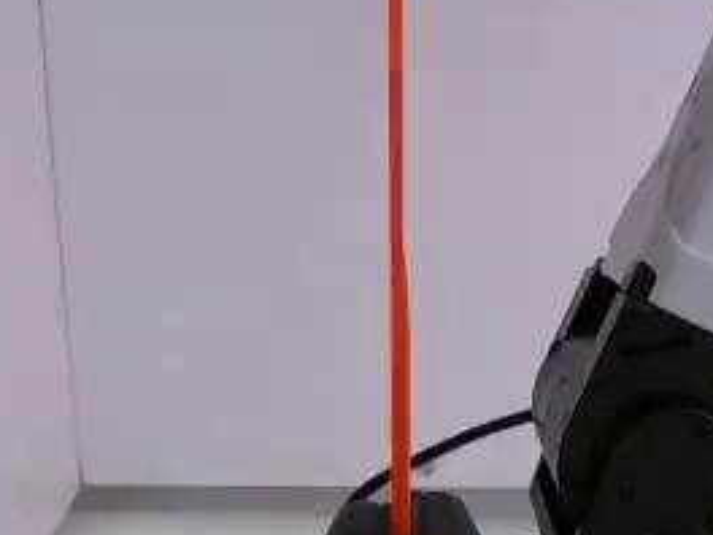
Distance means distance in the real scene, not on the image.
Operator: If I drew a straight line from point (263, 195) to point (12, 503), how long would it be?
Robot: 296 millimetres
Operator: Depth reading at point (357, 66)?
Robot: 823 millimetres
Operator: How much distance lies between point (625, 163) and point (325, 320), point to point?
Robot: 278 millimetres
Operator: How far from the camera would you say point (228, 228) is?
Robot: 874 millimetres
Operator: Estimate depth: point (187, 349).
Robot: 914 millimetres
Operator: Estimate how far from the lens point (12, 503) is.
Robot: 805 millimetres
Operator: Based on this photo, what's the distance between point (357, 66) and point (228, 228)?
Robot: 171 millimetres
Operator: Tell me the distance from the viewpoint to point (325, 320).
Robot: 899 millimetres
